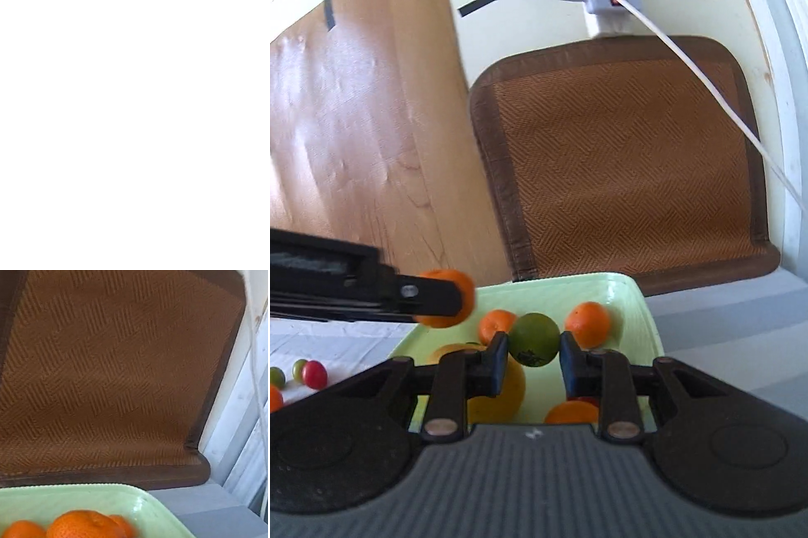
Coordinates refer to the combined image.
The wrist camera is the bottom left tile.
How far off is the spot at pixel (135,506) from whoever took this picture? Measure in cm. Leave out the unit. 28.4
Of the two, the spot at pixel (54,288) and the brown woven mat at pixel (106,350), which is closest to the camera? spot at pixel (54,288)
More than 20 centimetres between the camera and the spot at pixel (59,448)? Yes
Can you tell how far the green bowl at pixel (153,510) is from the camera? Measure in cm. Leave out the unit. 27.9
